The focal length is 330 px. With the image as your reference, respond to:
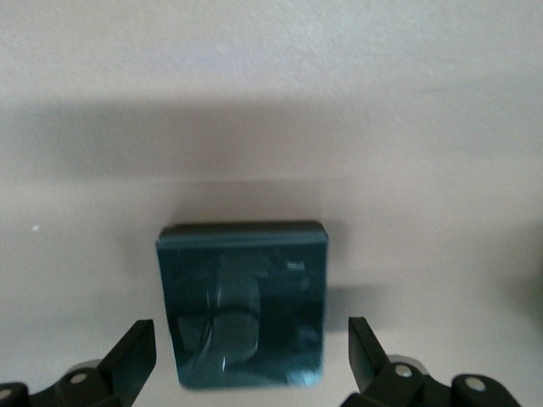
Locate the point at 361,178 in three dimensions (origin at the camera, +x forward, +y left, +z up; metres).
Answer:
(0.143, -0.038, 0.012)

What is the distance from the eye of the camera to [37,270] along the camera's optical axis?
0.498 feet

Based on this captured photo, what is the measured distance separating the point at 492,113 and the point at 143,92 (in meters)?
0.14

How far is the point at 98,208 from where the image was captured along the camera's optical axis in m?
0.14

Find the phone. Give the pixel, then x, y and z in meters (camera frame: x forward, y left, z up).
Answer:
(242, 302), at (0.141, 0.013, -0.042)

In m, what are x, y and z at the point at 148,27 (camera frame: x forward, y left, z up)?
(0.121, 0.046, 0.066)

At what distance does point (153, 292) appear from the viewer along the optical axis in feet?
0.52

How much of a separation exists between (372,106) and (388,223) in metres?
0.05

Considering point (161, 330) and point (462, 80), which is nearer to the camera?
point (462, 80)

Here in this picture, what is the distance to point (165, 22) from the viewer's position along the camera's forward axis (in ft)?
0.39

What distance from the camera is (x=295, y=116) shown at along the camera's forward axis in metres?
0.13

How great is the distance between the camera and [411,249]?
0.16 metres

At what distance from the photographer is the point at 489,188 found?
0.482 ft

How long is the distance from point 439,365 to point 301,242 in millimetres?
119

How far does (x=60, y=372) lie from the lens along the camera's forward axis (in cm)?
17.3

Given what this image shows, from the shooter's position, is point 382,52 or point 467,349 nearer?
point 382,52

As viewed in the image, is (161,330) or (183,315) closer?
(183,315)

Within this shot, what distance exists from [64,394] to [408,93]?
158 millimetres
